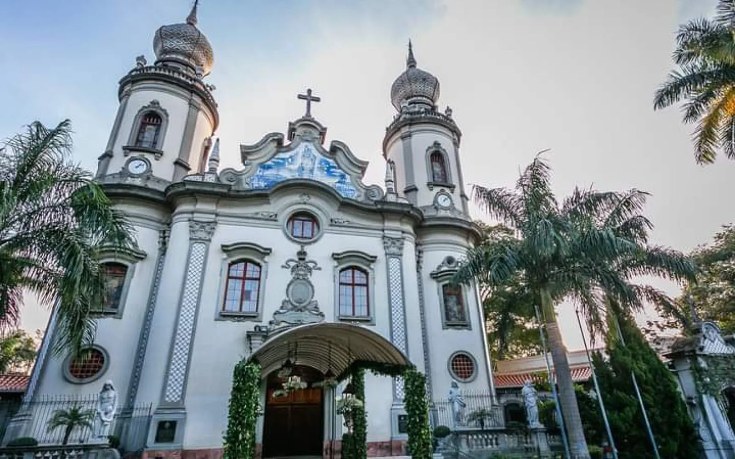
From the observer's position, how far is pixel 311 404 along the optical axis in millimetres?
14336

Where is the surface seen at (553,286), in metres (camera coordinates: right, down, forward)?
(5.13, 1.58, 11.45)

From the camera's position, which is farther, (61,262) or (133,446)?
(133,446)

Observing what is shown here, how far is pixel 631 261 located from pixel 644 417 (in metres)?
4.58

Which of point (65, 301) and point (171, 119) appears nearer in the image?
point (65, 301)

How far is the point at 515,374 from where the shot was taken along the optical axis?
77.9 ft

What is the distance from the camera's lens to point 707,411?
43.3 feet

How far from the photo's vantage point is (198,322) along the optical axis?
43.1 feet

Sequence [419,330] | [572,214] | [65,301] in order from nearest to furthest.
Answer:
[65,301] → [572,214] → [419,330]

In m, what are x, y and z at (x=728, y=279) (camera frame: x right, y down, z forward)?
(17.31, 2.41, 19.92)

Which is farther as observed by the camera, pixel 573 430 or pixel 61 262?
pixel 573 430

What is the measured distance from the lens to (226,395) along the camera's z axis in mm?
12516

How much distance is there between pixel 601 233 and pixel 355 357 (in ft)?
24.5

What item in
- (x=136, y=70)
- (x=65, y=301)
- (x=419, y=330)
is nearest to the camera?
(x=65, y=301)

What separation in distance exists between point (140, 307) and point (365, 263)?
7755mm

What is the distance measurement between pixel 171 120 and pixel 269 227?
21.8ft

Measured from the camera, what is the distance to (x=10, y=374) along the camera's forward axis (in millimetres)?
16062

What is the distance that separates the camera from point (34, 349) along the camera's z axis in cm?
2852

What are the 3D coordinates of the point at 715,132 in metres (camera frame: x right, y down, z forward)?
(9.01, -2.52, 10.75)

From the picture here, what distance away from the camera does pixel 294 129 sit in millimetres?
18375

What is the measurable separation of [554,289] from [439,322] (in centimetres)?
546

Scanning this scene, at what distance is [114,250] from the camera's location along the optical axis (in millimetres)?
13516

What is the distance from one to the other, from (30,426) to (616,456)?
51.3ft
